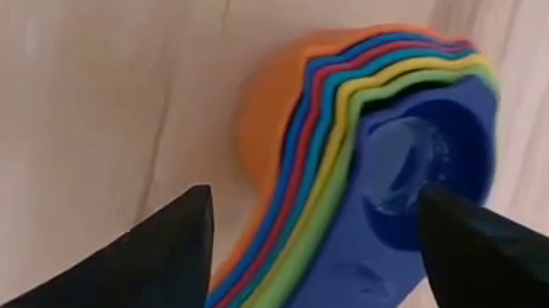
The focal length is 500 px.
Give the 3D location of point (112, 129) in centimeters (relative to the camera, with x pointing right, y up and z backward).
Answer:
(-6.0, 0.9, -18.6)

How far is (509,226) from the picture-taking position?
85 millimetres

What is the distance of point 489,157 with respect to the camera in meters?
0.165

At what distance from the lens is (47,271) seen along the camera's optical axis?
0.624ft

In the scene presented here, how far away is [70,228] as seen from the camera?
190 mm

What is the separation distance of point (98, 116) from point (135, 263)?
0.406ft

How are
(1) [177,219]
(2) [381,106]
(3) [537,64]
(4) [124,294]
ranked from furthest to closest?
(3) [537,64] > (2) [381,106] > (1) [177,219] > (4) [124,294]

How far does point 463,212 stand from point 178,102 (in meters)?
0.128

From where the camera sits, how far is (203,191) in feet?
0.339

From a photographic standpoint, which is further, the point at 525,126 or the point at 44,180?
the point at 525,126

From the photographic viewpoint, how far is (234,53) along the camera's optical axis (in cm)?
19.7

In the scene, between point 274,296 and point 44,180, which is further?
point 44,180

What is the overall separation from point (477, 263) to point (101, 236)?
150mm

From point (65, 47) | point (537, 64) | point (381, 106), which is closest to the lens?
point (381, 106)

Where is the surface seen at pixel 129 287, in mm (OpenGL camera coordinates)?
(-18, -17, -65)

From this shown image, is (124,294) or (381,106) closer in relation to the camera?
(124,294)

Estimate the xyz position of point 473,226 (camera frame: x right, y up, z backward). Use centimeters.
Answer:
(3.3, -1.2, -8.5)

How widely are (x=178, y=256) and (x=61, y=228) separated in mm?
128

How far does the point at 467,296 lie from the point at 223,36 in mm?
138

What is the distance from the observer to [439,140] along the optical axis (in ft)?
0.542

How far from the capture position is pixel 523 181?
0.283 m

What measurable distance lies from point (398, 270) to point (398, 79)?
0.059 metres

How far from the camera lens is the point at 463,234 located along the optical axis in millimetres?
87
